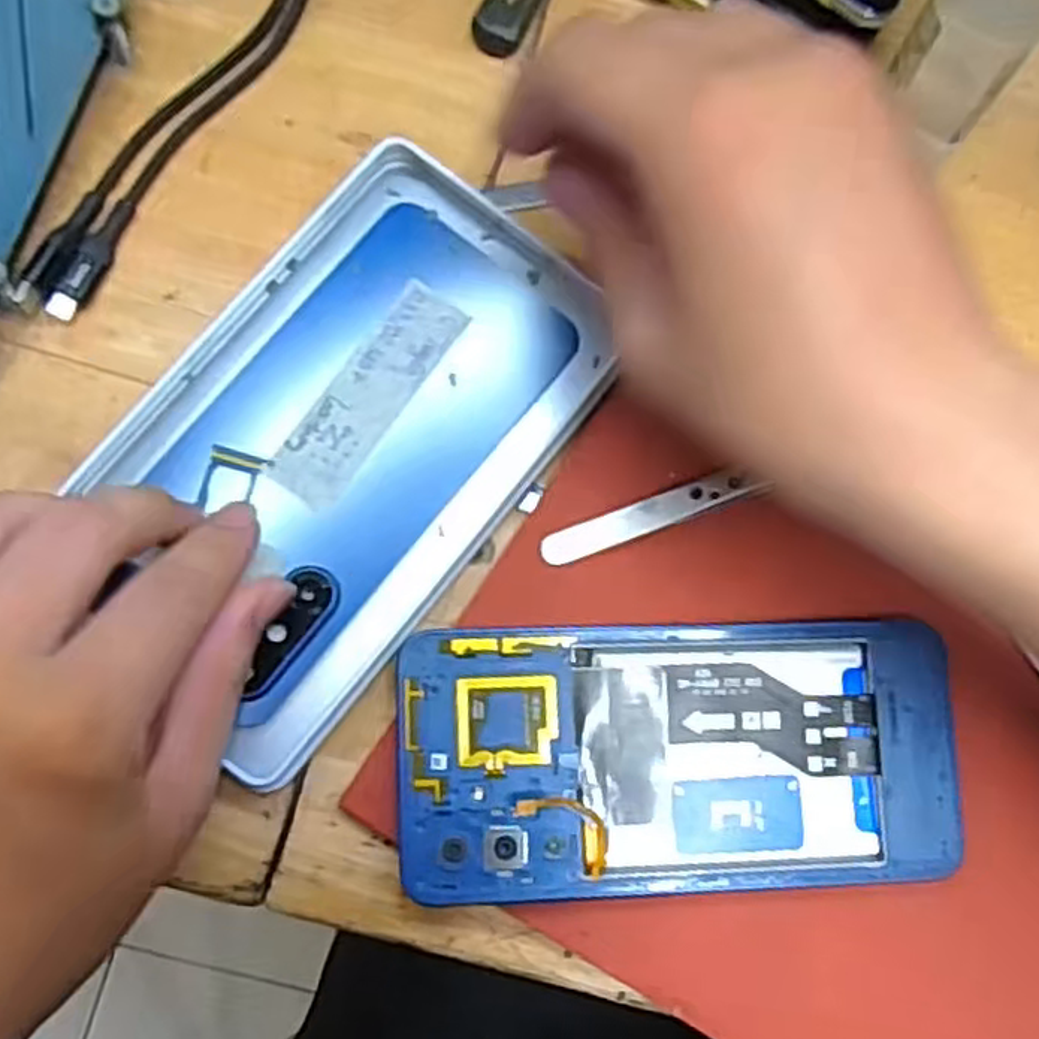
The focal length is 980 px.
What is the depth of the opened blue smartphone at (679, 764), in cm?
28.0
